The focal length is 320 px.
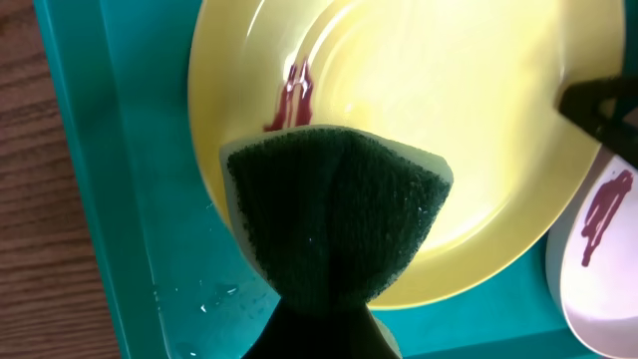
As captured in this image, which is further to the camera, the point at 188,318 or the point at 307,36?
the point at 188,318

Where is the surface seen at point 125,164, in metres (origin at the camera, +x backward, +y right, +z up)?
(-0.135, -0.082, 0.007)

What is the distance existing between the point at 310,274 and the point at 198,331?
0.13m

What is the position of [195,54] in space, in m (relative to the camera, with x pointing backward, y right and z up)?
(-0.124, -0.048, 0.048)

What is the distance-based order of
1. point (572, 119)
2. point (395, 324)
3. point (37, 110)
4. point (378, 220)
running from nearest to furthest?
point (378, 220)
point (37, 110)
point (572, 119)
point (395, 324)

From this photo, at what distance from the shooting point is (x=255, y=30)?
4.95 inches

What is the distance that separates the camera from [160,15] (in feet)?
0.41

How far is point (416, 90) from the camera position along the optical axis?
148mm

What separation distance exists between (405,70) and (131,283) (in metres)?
0.15

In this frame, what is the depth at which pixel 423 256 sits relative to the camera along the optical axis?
0.18 meters

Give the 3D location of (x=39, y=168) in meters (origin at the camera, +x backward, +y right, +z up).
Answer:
(-0.133, -0.116, 0.005)

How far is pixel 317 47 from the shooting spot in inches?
5.22

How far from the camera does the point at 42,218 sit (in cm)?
13.9

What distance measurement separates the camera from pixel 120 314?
0.14 metres

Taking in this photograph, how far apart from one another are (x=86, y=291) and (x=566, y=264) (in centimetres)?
26.7

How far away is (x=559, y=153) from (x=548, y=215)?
1.32 inches

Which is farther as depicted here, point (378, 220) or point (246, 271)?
point (246, 271)

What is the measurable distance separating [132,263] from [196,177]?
48 millimetres

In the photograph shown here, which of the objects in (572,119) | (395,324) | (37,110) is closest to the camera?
(37,110)

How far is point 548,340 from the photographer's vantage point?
221mm

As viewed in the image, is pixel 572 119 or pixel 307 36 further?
pixel 572 119

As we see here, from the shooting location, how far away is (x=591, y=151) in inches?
6.31

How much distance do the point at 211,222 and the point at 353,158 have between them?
0.10 m
